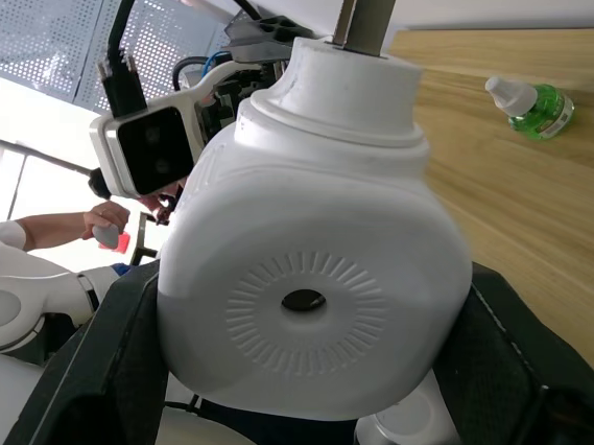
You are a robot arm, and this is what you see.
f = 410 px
**Roughly how long would you say the white cap is? Answer in cm.**
3.8

**Estimate the white cap's real width, not how big it looks in the image. Answer in cm.**
2.7

